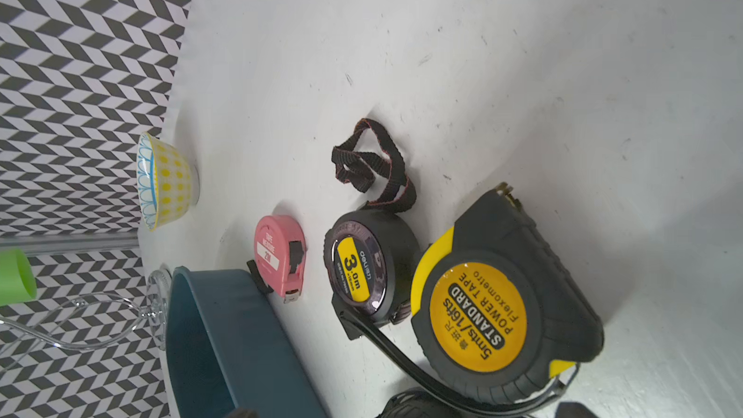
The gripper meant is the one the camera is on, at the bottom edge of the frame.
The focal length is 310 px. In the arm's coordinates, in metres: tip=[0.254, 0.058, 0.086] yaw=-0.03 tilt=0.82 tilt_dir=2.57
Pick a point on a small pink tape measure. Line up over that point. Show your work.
Small pink tape measure: pixel (280, 243)
Where the gripper would land: (463, 366)
Offset right in the image ≈ -0.169 m
Offset up in the image ≈ 0.032 m
Image right, in the arm's axes = (cos(yaw), sin(yaw)) = (cos(-0.03), sin(-0.03)) = (1.000, -0.030)
Image up, in the arm's axes = (-sin(yaw), cos(yaw)) = (0.030, 1.000)
Move = offset right · image right + offset up · image up = -0.169 · (1.000, -0.030) + 0.032 · (0.030, 1.000) = (-0.168, 0.037) m
New position = tip + move = (0.254, 0.058) + (-0.168, 0.037) = (0.086, 0.095) m
Distance to move = √((-0.168)² + 0.037²) = 0.172 m
Lined up before the move (within 0.02 m)? 0.172 ≥ 0.02, so no
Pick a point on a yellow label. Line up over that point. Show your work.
Yellow label: pixel (479, 319)
Where the gripper would land: (463, 366)
Offset right in the image ≈ 0.005 m
Offset up in the image ≈ 0.018 m
Image right, in the arm's axes = (cos(yaw), sin(yaw)) = (cos(-0.03), sin(-0.03)) = (1.000, -0.030)
Image up, in the arm's axes = (-sin(yaw), cos(yaw)) = (0.030, 1.000)
Move = offset right · image right + offset up · image up = 0.005 · (1.000, -0.030) + 0.018 · (0.030, 1.000) = (0.006, 0.018) m
New position = tip + move = (0.254, 0.058) + (0.006, 0.018) = (0.260, 0.076) m
Distance to move = √(0.006² + 0.018²) = 0.019 m
Lined up before the move (within 0.02 m)? 0.019 < 0.02, so yes
